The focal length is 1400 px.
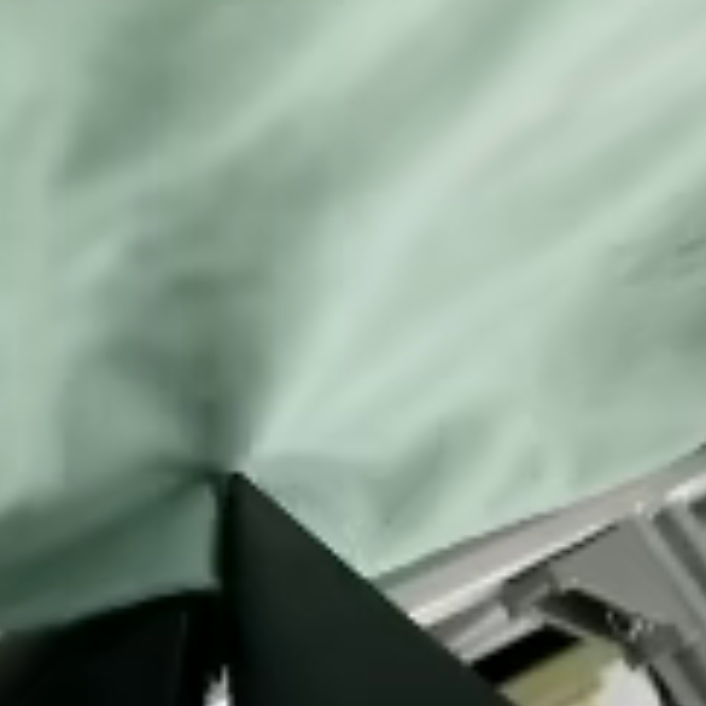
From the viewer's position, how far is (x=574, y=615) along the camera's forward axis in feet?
1.088

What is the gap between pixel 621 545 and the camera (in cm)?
33.3

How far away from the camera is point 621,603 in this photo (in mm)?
329

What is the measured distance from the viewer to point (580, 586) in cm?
33.0

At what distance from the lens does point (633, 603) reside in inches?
12.93
